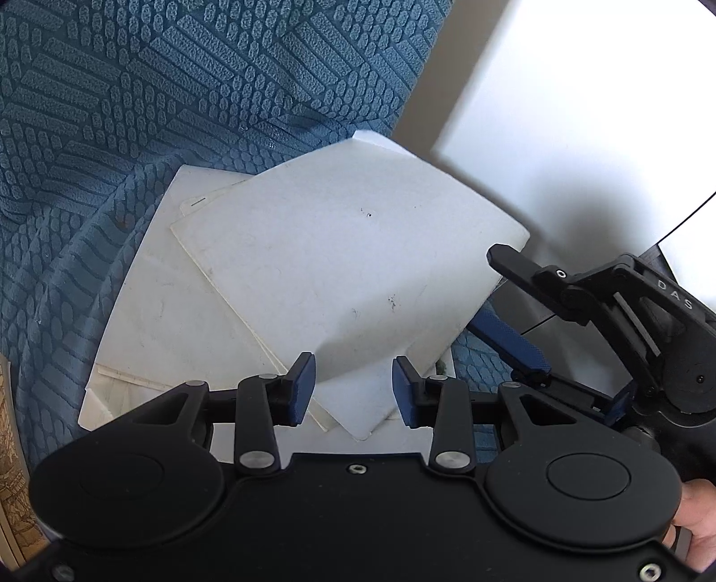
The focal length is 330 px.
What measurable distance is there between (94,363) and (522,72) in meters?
0.42

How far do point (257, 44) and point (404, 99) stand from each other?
154mm

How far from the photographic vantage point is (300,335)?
0.18 metres

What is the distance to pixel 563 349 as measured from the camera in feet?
1.08

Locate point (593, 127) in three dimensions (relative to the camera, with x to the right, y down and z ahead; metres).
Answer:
(0.219, -0.143, 0.225)

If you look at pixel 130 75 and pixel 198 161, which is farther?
pixel 198 161

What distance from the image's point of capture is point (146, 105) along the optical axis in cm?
18.2

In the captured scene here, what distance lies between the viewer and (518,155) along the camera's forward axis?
0.998 feet

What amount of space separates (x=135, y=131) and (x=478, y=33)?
0.35 meters

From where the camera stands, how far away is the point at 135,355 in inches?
5.94

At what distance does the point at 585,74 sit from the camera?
0.21 metres

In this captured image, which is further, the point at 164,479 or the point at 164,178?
the point at 164,178

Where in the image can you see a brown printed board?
[9, 448]

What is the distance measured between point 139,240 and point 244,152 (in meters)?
0.12

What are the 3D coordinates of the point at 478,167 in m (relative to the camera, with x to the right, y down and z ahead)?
(0.141, -0.135, 0.352)

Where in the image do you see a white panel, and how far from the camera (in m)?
[560, 112], 0.247 m

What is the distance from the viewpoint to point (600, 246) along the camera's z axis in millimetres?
260

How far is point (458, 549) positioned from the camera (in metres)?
0.04

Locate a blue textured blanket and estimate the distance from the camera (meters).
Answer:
[134,90], 0.166 meters

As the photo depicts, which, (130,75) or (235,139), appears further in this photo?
(235,139)

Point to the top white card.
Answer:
(340, 269)
